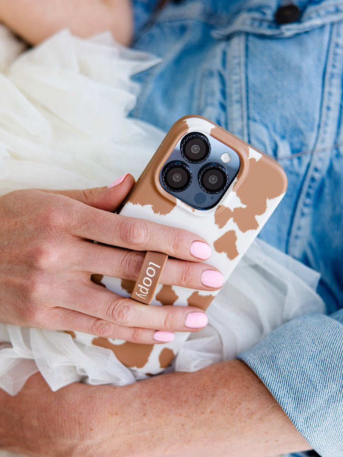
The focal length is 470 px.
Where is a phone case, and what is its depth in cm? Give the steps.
Pixel: (208, 224)
Opposite edges: (124, 363), (244, 142)
Apparent span = √((244 - 124)² + (363 - 142)²) = 251 px
Real span ≈ 14.6 cm
Depth = focal length · real span / apparent span = 470 · 14.6 / 251 = 27.3 cm
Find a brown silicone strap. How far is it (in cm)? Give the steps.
Pixel: (148, 277)
Opposite edges: (139, 301), (158, 252)
Apparent span = √((158 - 139)² + (301 - 252)²) = 53 px
Real span ≈ 2.9 cm
Depth = focal length · real span / apparent span = 470 · 2.9 / 53 = 25.7 cm
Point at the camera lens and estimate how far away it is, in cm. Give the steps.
Pixel: (195, 147)
Opposite edges: (189, 133), (201, 162)
Apparent span = √((201 - 189)² + (162 - 133)²) = 31 px
Real span ≈ 1.7 cm
Depth = focal length · real span / apparent span = 470 · 1.7 / 31 = 25.8 cm
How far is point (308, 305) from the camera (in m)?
0.330
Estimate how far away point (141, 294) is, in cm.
26.8
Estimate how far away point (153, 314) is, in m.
0.278
